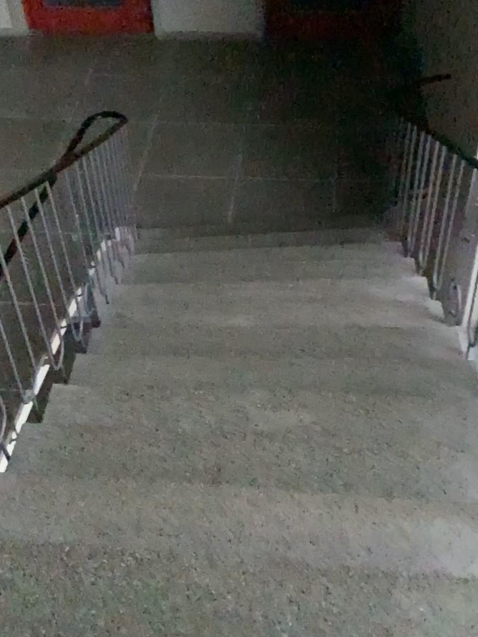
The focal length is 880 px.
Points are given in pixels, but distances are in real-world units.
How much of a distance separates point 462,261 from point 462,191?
0.31 m

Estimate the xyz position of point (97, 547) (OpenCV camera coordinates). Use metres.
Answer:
(-0.37, 0.60, 2.37)

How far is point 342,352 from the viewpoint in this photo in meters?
3.74

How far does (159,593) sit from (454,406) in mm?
1495

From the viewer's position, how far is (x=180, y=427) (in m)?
3.07

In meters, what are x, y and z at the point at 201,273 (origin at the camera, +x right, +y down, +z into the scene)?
(-0.20, -0.24, 4.67)

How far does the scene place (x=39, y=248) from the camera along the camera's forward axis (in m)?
3.24

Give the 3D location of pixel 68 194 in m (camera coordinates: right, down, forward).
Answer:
(-0.73, -0.53, 3.72)

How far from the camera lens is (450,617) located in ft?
7.00

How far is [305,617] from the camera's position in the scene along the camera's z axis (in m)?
2.12

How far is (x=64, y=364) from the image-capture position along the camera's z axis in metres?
3.55

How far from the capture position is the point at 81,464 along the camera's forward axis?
110 inches

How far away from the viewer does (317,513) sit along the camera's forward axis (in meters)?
2.55

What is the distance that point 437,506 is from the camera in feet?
8.53
